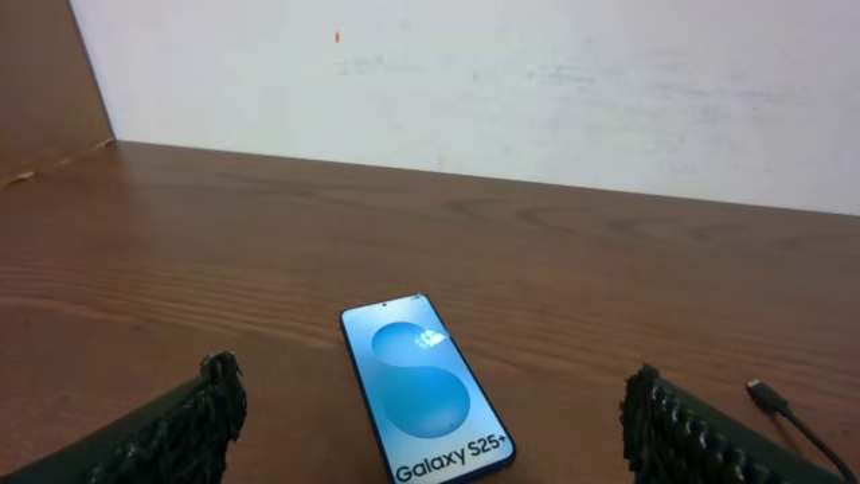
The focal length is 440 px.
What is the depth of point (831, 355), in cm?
34.7
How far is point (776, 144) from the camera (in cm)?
54.3
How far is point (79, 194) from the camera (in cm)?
49.6
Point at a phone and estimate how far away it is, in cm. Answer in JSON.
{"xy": [444, 437], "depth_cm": 25.8}
